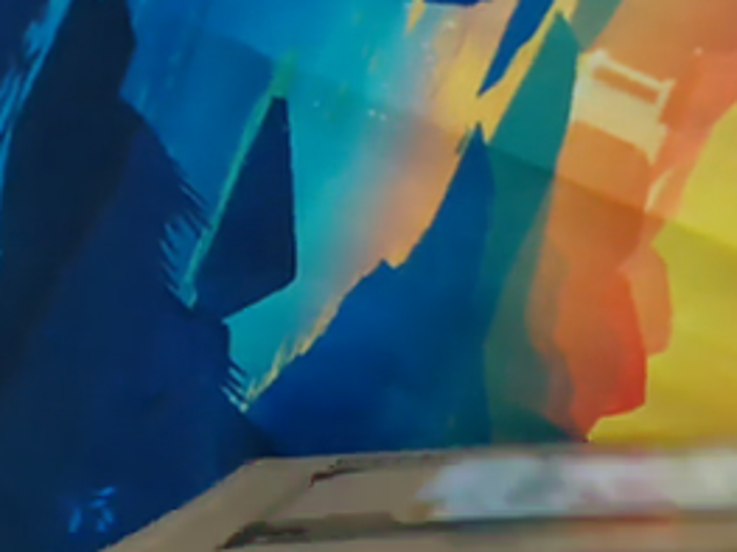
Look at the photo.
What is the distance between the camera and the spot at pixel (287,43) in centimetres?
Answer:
42.1 cm.
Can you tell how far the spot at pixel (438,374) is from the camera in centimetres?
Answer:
40.7 cm.
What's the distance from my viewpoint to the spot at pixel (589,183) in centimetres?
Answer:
40.2 cm.
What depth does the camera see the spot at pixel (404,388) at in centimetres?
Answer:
40.8 cm.
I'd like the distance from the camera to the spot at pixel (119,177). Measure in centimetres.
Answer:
42.5 cm.
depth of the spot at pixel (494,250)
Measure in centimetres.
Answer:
40.6 cm.
